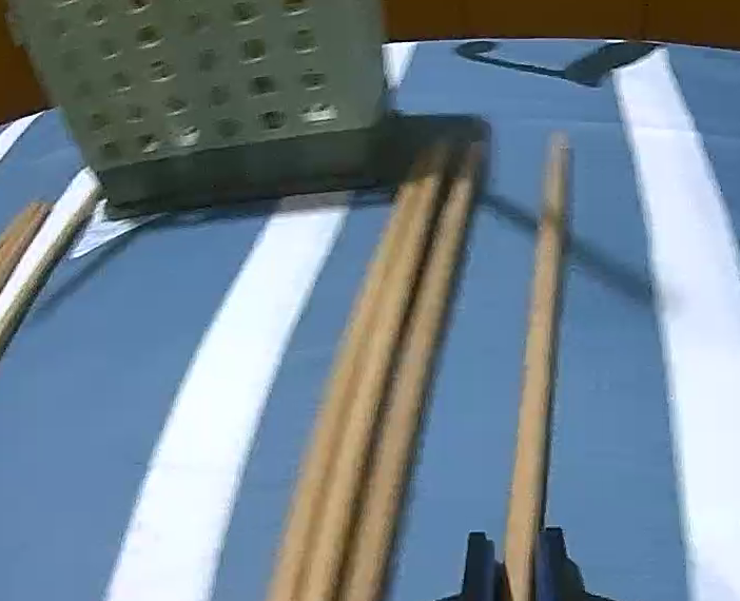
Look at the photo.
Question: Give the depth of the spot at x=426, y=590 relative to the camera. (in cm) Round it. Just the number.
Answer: 12

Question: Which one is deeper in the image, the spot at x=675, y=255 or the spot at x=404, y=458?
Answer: spot at x=675, y=255

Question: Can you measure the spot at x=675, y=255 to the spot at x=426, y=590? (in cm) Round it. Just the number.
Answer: 13

